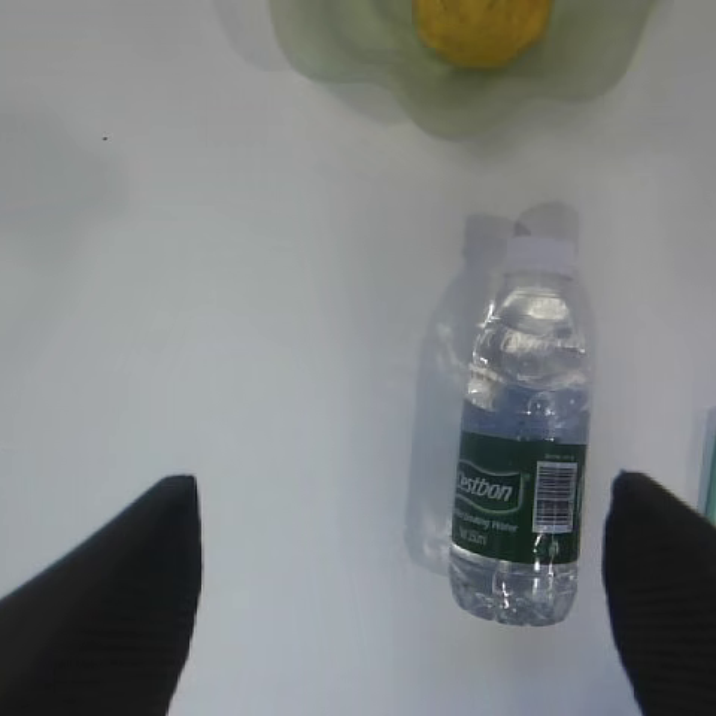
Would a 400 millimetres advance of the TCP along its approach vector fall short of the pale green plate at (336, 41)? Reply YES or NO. NO.
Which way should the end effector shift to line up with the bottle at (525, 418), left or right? Right.
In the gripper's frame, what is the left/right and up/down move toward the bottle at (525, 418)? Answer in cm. Right 5.7 centimetres; down 7.9 centimetres.
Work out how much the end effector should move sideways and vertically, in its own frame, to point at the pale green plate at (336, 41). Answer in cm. Left 3.1 centimetres; up 7.7 centimetres.
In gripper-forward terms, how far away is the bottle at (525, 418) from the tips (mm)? 190 millimetres.
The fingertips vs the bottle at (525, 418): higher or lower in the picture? Lower.
